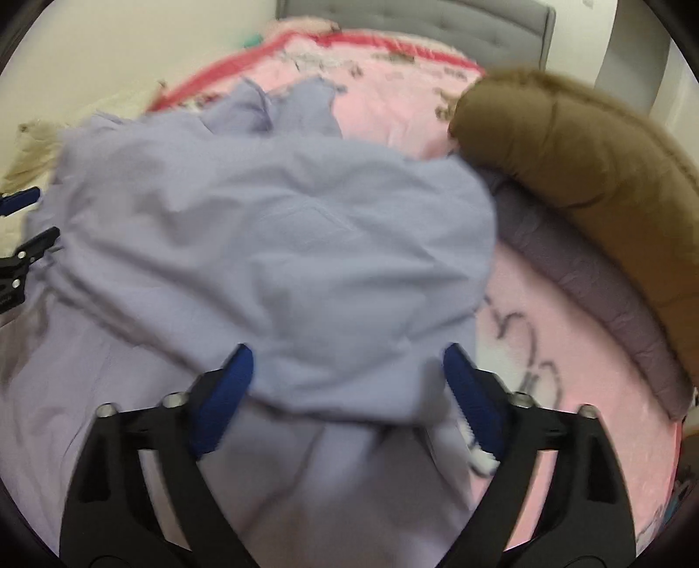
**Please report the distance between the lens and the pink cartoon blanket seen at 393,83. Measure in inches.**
19.5 inches

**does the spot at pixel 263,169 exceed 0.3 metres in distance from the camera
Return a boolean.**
False

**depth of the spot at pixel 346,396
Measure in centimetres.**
11.4 centimetres

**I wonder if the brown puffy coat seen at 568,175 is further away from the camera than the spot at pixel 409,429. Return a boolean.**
True

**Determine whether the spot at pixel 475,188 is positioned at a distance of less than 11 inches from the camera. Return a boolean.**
True

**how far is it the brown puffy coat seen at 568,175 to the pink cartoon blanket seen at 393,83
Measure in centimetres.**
50.1 centimetres

